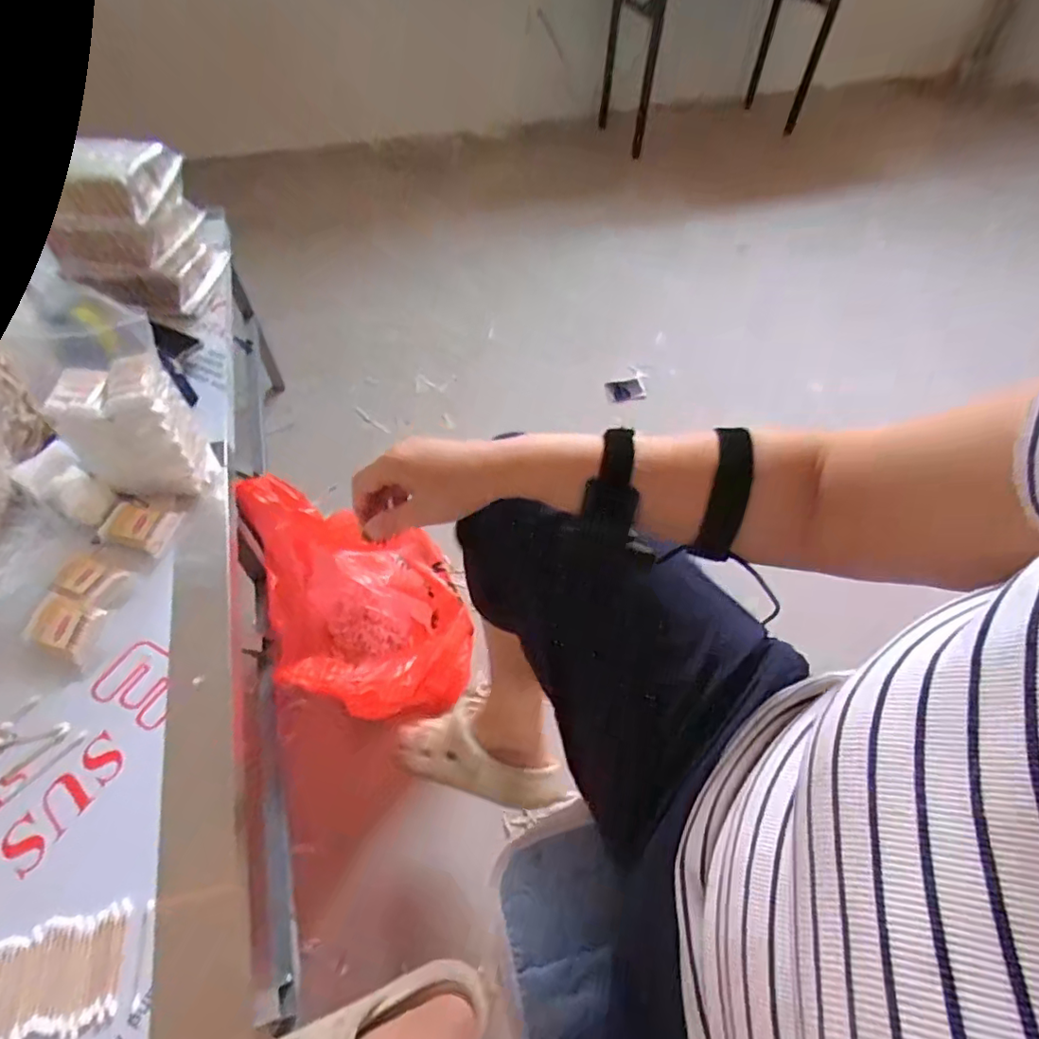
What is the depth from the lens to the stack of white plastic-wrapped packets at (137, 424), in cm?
67.7
